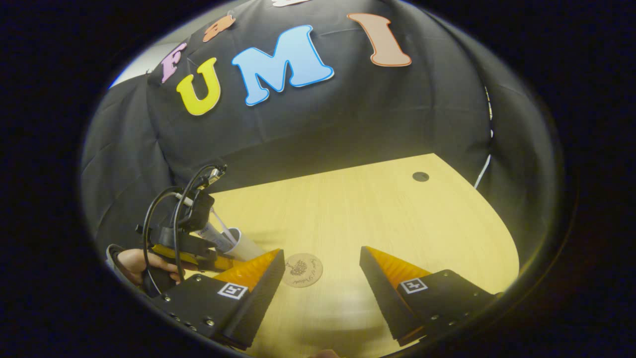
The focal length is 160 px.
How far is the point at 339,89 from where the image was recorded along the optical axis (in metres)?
0.426

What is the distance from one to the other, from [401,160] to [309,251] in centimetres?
48.0

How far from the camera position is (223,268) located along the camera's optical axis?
0.656 ft

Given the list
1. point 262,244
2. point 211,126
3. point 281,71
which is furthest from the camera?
point 211,126

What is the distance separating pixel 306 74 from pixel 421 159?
53.4cm

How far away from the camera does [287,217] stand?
43.9cm

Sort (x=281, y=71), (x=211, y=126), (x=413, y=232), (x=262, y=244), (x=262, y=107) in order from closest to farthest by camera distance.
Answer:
1. (x=413, y=232)
2. (x=262, y=244)
3. (x=281, y=71)
4. (x=262, y=107)
5. (x=211, y=126)

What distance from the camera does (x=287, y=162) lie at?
639 millimetres

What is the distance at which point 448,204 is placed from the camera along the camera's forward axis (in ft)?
0.991

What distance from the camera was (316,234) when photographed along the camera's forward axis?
0.359 m

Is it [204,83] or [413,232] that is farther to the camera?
[204,83]

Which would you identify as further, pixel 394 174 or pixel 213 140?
pixel 213 140

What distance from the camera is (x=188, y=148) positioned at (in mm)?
652

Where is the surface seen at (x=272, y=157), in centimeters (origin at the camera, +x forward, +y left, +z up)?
(63.7, 19.1, 12.4)

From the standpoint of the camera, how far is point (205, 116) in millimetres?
551

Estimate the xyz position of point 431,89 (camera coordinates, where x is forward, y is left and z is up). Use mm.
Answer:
(346, -386, 364)

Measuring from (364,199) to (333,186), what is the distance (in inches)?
5.04

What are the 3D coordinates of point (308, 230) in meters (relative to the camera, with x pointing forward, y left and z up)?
(0.376, 0.024, -0.131)

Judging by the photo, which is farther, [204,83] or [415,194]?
[204,83]

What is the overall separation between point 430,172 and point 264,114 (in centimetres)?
63.6

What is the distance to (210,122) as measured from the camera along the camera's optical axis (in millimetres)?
569

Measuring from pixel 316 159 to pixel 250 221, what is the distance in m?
0.350

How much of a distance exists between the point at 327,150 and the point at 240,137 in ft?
1.241
